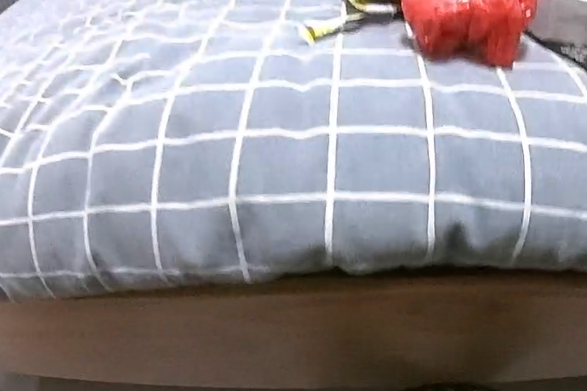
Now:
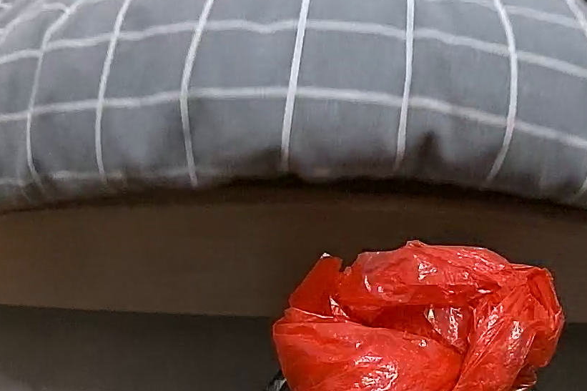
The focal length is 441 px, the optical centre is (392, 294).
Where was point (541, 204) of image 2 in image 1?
[563, 274]
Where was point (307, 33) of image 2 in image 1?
[338, 139]
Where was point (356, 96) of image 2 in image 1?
[388, 196]
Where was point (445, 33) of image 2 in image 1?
[462, 127]
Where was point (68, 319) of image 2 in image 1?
[117, 390]
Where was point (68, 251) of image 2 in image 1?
[124, 333]
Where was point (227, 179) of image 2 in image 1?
[277, 275]
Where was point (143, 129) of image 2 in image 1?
[196, 230]
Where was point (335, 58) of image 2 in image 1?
[366, 161]
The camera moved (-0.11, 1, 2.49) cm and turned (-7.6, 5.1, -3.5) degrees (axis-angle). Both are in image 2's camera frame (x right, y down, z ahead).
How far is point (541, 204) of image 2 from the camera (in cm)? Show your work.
In image 1: (563, 274)
Lens distortion: too large to triangulate
Depth ≈ 26.3 cm
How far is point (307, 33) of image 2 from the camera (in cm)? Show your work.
In image 1: (338, 139)
Lens distortion: too large to triangulate
Depth ≈ 16.9 cm
